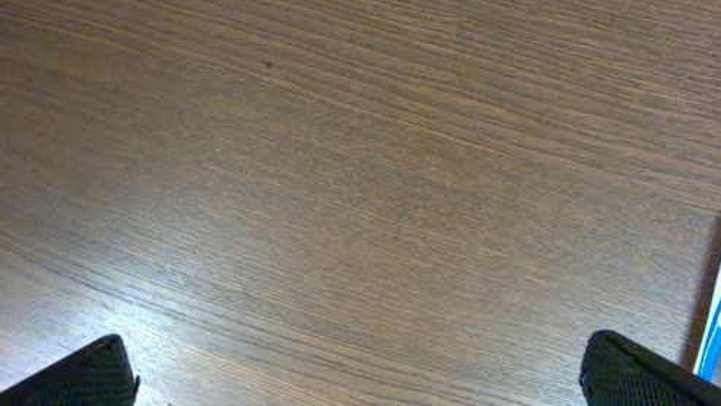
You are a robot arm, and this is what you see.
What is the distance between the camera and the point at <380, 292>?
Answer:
28.1 cm
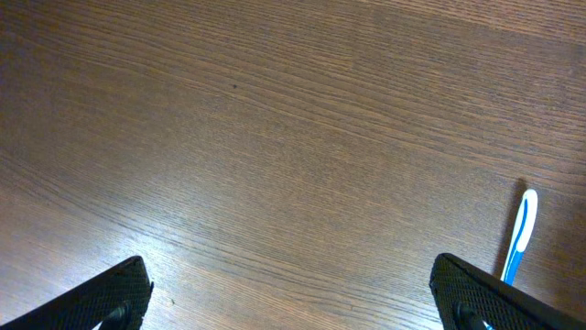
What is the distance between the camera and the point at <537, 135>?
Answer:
22.7 cm
